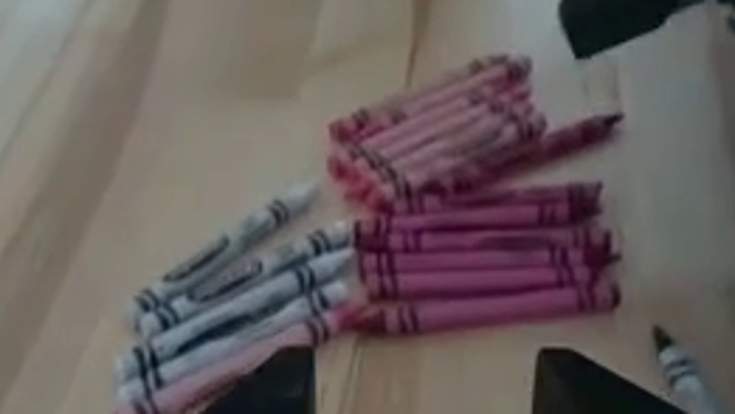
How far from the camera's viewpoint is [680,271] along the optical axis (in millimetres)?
321

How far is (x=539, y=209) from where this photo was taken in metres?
0.34

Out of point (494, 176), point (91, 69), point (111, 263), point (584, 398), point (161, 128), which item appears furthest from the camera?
point (91, 69)

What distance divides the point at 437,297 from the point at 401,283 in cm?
1.3

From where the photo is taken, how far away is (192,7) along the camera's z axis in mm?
454

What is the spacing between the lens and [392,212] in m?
0.34

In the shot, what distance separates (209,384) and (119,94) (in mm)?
167

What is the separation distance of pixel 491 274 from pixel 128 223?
0.449 feet

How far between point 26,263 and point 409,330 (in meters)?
0.14

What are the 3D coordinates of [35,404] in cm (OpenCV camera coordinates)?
(-10.5, 6.2, 28.4)

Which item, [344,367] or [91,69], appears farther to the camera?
[91,69]

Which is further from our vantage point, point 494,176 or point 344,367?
point 494,176

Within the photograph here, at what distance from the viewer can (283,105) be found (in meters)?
0.39

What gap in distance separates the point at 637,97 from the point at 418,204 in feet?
0.39

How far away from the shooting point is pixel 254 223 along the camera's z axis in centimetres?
33.7

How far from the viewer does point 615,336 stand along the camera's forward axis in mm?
301

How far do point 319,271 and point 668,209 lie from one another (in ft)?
0.44

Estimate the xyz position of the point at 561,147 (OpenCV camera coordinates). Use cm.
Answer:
(7.7, -2.3, 36.6)

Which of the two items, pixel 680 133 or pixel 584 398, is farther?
pixel 680 133

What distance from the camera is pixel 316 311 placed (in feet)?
1.00

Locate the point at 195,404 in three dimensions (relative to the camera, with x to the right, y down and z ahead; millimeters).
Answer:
(-54, 62, 286)

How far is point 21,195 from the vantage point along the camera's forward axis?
1.167 ft

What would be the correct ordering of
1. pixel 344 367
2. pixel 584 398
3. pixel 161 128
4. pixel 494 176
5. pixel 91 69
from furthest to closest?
pixel 91 69, pixel 161 128, pixel 494 176, pixel 344 367, pixel 584 398
